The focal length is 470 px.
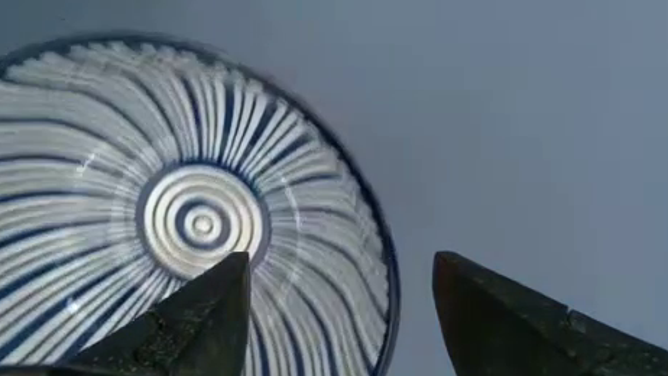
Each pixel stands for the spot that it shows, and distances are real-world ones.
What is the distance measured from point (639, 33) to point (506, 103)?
8.1cm

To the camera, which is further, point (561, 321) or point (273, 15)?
point (273, 15)

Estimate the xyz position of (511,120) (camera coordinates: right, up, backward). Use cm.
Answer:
(9.4, 3.6, -25.7)

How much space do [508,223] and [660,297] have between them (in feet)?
0.320

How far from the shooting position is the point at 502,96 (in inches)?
10.07

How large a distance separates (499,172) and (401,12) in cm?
9.9

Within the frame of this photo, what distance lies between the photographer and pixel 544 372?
0.225 feet

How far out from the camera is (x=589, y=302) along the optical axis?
27.0cm

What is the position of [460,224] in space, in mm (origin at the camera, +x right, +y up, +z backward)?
(67, -20, -256)

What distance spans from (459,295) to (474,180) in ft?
0.562

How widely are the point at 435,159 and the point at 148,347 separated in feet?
0.685

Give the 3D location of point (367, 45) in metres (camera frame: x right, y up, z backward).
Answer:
(0.017, 0.073, -0.241)

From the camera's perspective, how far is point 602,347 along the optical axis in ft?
0.213

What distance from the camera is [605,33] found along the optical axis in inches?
10.23

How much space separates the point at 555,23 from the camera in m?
0.257

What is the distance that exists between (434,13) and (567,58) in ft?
0.253

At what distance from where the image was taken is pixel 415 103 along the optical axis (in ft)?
0.811

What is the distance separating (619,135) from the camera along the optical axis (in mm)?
264

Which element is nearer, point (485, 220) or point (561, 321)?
point (561, 321)

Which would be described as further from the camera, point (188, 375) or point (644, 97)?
point (644, 97)

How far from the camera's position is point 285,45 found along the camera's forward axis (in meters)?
0.233
